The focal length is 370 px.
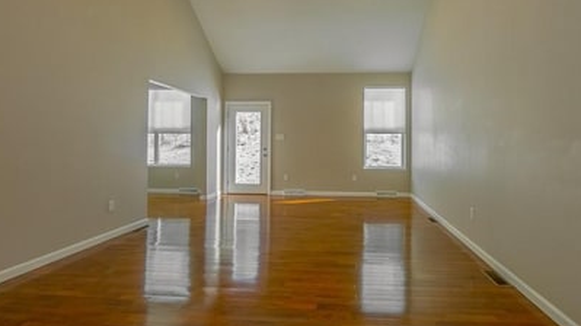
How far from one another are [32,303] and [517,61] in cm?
359

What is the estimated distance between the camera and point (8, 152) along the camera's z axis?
302 cm

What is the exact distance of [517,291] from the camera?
2.48 m

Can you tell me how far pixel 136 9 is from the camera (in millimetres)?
4583

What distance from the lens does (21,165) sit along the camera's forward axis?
3.14 meters

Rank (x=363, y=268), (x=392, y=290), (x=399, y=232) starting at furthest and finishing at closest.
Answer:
1. (x=399, y=232)
2. (x=363, y=268)
3. (x=392, y=290)

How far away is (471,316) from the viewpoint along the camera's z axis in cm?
220

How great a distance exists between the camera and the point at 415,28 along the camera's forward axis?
6.01 meters

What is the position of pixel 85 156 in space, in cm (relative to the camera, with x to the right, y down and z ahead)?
(-194, -8, 385)

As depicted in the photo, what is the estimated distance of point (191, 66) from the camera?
6.23m

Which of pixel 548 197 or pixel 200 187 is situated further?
pixel 200 187

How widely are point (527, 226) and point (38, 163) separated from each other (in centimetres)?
376

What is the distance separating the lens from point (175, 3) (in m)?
5.58

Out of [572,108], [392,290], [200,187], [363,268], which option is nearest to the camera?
[572,108]

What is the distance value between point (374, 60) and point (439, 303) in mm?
5526

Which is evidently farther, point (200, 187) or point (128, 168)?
point (200, 187)

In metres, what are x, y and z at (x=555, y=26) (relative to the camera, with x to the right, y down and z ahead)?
(1.52, -0.78, 1.92)

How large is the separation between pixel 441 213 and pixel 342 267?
2143 mm

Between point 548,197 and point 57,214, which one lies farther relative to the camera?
point 57,214

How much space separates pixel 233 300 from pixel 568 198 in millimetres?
2103

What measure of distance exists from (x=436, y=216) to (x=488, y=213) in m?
1.98

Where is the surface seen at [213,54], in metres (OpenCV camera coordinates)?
(-1.43, -2.11, 7.26)

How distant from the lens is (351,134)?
24.8 feet
